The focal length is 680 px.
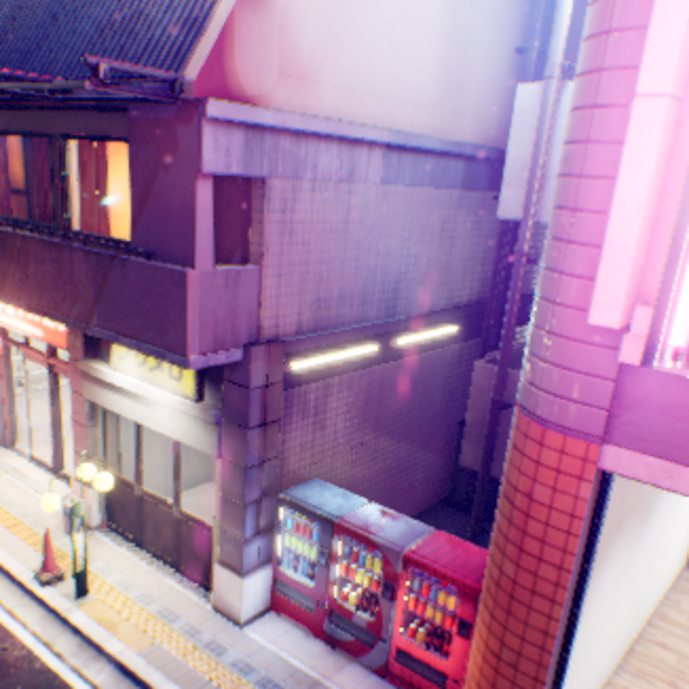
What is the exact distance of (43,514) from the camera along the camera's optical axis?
41.5 feet

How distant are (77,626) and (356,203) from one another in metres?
7.56

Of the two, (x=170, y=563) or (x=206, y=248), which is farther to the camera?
(x=170, y=563)

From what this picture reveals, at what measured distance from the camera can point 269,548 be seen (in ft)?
33.3

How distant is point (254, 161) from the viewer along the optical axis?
8.50 m

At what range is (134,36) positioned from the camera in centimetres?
890

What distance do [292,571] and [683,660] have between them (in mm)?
6197

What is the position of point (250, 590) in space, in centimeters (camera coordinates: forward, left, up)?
(987, 144, -376)

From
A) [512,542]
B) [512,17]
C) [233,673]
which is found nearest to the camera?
[512,542]

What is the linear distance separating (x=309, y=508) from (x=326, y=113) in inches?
213

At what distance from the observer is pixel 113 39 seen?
9115 millimetres

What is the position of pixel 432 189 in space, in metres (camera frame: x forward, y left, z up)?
(11.83, -1.45, 2.55)

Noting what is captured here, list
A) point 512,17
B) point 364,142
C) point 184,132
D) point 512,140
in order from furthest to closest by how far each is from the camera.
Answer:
point 512,17, point 512,140, point 364,142, point 184,132

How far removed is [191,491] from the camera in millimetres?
14168

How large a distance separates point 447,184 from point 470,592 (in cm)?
708

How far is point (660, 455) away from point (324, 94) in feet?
20.3

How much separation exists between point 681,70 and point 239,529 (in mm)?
7549

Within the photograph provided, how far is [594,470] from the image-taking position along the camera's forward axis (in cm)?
629

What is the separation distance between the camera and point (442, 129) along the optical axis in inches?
460

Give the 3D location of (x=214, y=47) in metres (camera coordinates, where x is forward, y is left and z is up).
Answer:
(7.74, 1.43, 3.18)

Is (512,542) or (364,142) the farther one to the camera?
(364,142)

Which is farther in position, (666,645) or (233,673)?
(666,645)

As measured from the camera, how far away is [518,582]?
6884 mm
